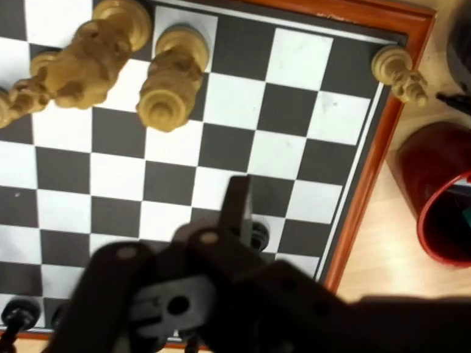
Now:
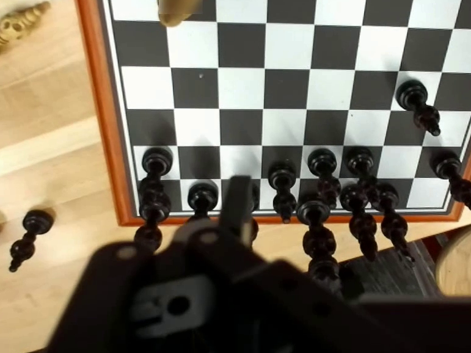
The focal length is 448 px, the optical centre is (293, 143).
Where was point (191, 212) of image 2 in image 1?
[5, 328]
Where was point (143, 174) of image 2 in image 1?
out of view
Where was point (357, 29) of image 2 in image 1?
[192, 169]
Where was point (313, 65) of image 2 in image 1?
[145, 198]
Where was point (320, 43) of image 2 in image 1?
[152, 178]
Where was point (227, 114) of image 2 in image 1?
[49, 234]
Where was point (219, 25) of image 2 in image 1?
[37, 148]
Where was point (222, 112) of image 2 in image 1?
[42, 232]
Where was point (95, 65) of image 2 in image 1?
out of view
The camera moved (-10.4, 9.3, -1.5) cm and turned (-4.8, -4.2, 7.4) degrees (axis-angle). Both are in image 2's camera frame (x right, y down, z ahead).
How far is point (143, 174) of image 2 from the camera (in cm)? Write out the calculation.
In image 1: out of view, so can't triangulate
Depth ≈ 42.8 cm
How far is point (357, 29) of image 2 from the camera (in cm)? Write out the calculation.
In image 1: (192, 169)
Lens distortion: small
Without the rotation = (192, 169) rotated by (4.8, 4.2, -7.4) degrees = (228, 142)
Disparity in x = 228 - 357 = -129 px
Pixels from centre = 228 - 293 = -65 px
Depth = (focal length × move right - pixels from centre × move ahead) / disparity = (448 × (-10.4) - (-65) × (-1.5)) / (-129) = (-4659.2 - 97.5) / (-129) = -4756.7 / (-129) = 36.9 cm
